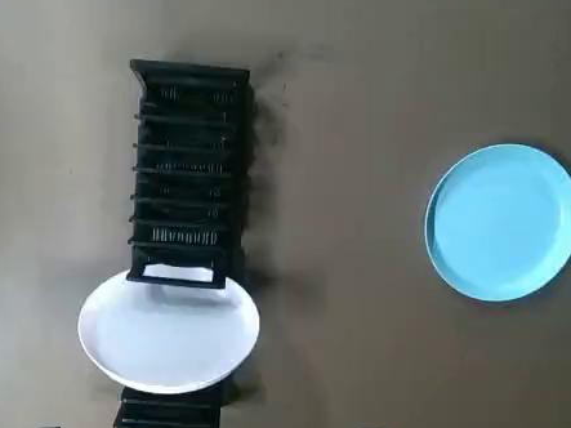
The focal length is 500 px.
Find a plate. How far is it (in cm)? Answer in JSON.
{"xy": [503, 221], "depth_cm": 59.5}
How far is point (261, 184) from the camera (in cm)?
58.7
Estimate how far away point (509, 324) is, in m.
0.621
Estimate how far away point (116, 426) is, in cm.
55.8
